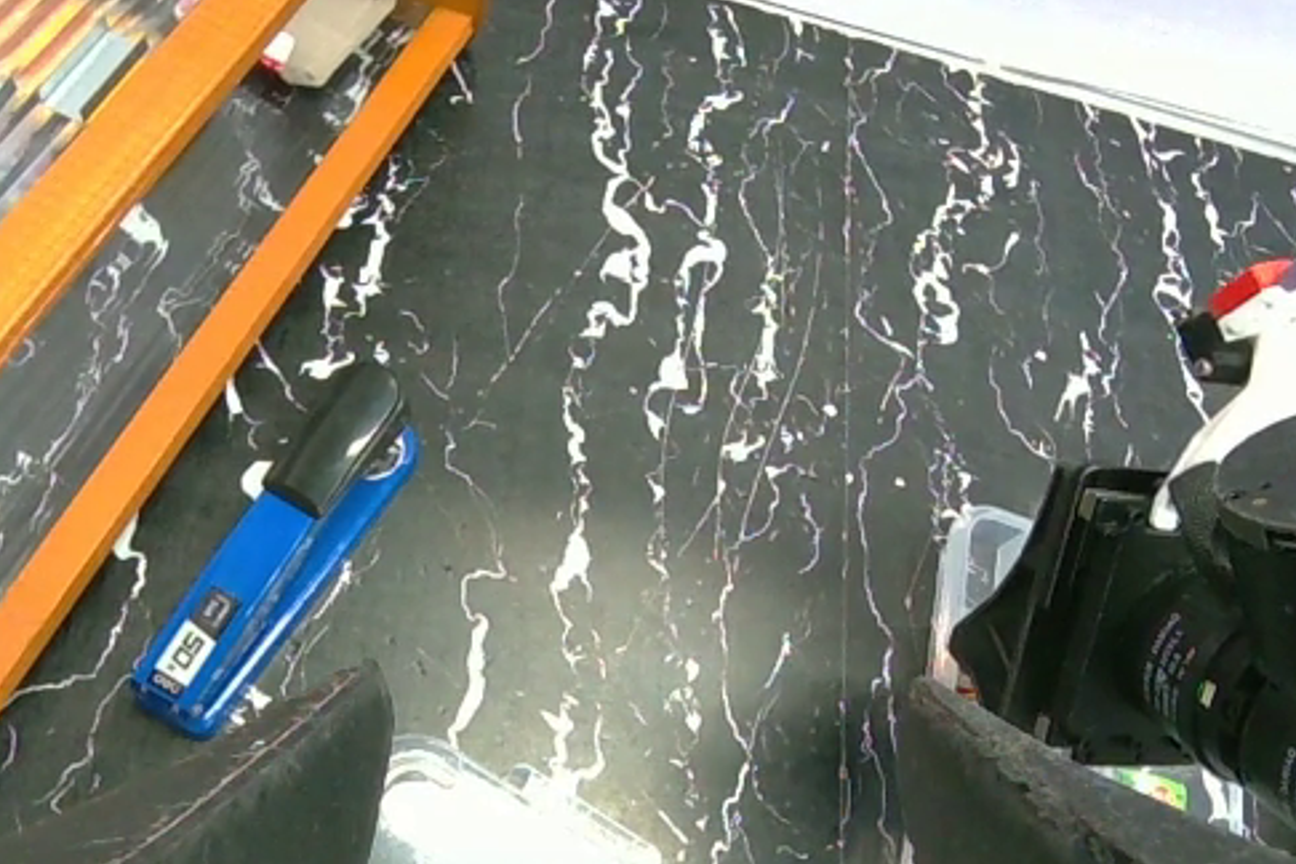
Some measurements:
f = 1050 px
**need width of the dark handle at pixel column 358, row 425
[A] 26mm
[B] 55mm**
[A]

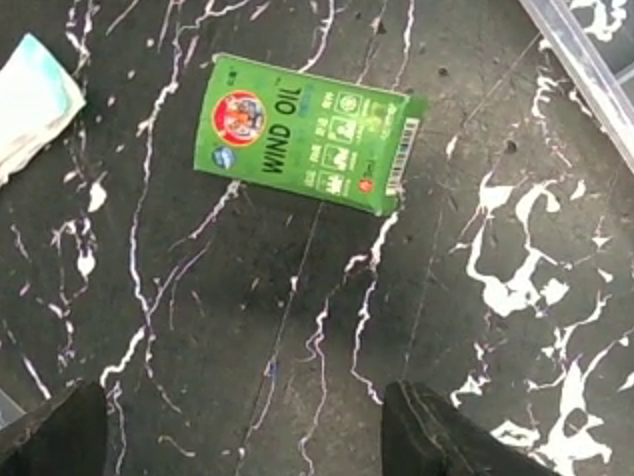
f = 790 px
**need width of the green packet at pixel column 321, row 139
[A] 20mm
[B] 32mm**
[B]

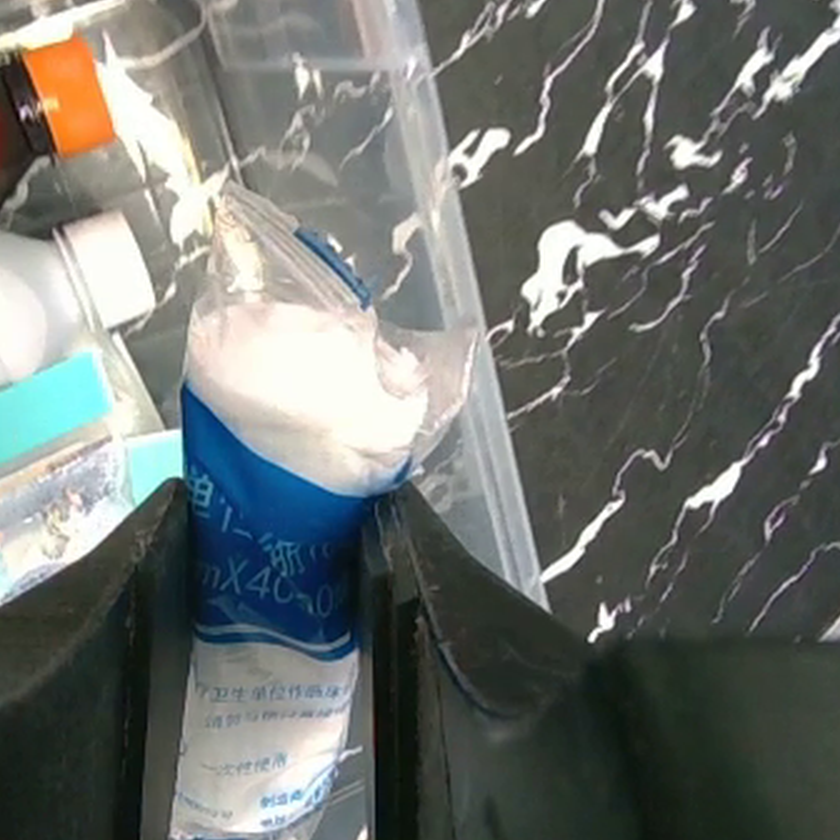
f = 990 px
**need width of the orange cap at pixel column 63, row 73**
14mm

